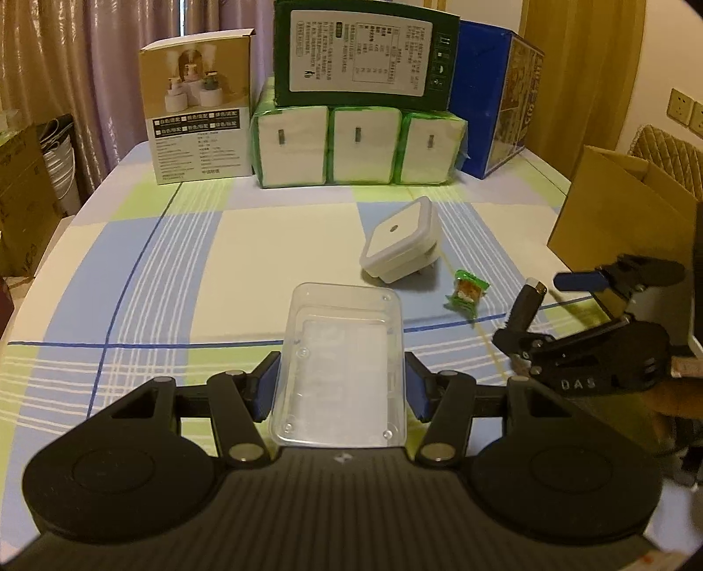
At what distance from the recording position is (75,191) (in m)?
1.002

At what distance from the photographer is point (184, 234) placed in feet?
0.975

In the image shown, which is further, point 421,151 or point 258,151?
point 421,151

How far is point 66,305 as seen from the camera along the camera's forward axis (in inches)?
8.52

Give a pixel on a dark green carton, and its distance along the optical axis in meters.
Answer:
[365,55], 0.286 meters

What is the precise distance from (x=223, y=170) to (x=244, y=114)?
7.7cm

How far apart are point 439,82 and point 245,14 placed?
108.2 cm

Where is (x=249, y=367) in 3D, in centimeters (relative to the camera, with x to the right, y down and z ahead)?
(-6.0, 5.7, 20.1)

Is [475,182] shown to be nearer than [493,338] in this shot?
No

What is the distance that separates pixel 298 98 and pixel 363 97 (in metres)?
0.071

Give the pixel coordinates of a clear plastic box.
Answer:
(341, 360)

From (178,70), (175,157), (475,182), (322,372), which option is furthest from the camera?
(475,182)

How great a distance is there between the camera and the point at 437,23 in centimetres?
26.5

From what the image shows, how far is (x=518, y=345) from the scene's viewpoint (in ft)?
0.653

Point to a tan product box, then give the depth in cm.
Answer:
[200, 108], 31.5 cm

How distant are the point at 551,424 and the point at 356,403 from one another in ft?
0.255

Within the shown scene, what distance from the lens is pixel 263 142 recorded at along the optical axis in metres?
0.329

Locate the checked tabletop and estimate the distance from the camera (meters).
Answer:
[185, 264], 0.267 meters

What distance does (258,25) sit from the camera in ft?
3.112

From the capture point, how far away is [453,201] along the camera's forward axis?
37.8 centimetres

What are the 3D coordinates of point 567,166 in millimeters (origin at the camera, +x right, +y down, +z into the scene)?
(612, -307, 705)
